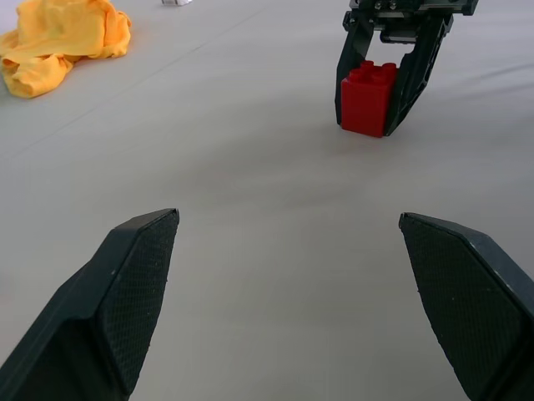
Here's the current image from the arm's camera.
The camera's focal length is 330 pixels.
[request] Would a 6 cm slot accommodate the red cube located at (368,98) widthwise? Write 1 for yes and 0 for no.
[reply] 1
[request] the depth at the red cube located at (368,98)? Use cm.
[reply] ~22.3 cm
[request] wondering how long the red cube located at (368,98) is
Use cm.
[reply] ~4.9 cm
